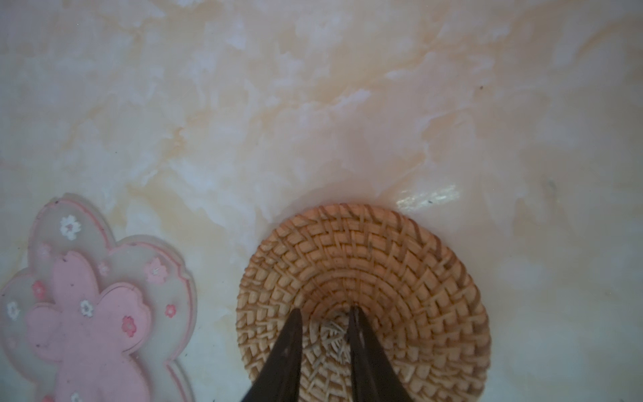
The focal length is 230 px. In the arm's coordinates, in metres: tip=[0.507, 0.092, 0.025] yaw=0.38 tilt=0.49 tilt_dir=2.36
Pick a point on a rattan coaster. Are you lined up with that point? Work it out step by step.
Rattan coaster: pixel (362, 278)
Going straight down, the gripper lands at: (325, 320)
Gap right in the image ≈ 0.016 m
Gap up in the image ≈ 0.019 m
Image right, in the arm's axes = (cos(yaw), sin(yaw)) = (cos(0.38), sin(0.38)) = (0.929, 0.371)
Image up, in the arm's axes = (-sin(yaw), cos(yaw)) = (-0.371, 0.929)
Move = gap right × image right + gap up × image up = 0.016 × (0.929, 0.371) + 0.019 × (-0.371, 0.929) = (0.008, 0.024) m
Goal = tip + move = (0.507, 0.092) + (0.008, 0.024) = (0.515, 0.116) m
Distance to move = √(0.008² + 0.024²) = 0.025 m
Lined up (within 0.02 m)? 0.025 ≥ 0.02, so no
